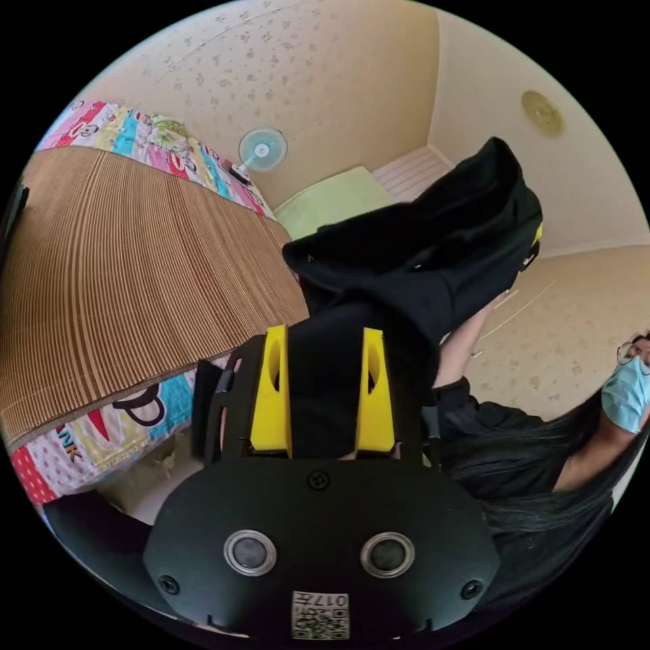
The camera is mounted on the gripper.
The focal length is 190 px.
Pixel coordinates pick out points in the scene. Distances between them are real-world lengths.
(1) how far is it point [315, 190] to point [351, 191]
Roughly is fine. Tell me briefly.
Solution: Point [315, 190] and point [351, 191] are 0.4 m apart.
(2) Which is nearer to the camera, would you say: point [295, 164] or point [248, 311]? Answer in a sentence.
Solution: From the camera's viewpoint, the closer of point [295, 164] and point [248, 311] is point [248, 311].
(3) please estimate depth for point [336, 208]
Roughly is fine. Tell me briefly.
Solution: Point [336, 208] is at a depth of 1.9 m.
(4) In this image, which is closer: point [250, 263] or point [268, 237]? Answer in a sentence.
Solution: When point [250, 263] and point [268, 237] are compared by distance to the camera, the closer is point [250, 263].
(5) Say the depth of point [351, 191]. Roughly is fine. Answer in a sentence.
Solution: From where the picture was taken, point [351, 191] is about 1.9 m away.
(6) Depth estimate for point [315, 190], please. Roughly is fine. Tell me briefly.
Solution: The picture puts point [315, 190] at a depth of 1.9 m.
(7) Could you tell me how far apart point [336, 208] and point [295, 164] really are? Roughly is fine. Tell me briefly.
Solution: distance from point [336, 208] to point [295, 164] is roughly 0.7 m
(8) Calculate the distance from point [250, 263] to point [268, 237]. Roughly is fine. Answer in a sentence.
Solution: The actual distance between point [250, 263] and point [268, 237] is close to 0.4 m.
